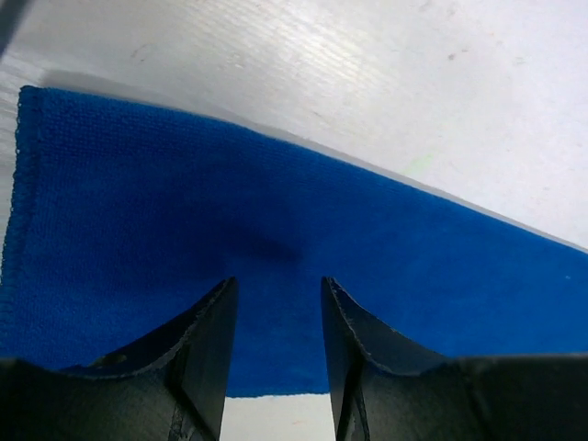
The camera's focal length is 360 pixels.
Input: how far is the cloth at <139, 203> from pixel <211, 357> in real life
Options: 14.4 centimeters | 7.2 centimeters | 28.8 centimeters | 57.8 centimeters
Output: 7.2 centimeters
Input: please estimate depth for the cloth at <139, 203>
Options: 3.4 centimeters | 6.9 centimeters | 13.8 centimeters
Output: 13.8 centimeters
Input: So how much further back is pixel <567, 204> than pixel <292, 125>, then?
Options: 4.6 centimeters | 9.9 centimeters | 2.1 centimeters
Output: 9.9 centimeters
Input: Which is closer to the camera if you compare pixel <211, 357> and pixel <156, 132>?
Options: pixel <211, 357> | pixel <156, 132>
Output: pixel <211, 357>
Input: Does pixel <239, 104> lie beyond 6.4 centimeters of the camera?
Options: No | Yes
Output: Yes
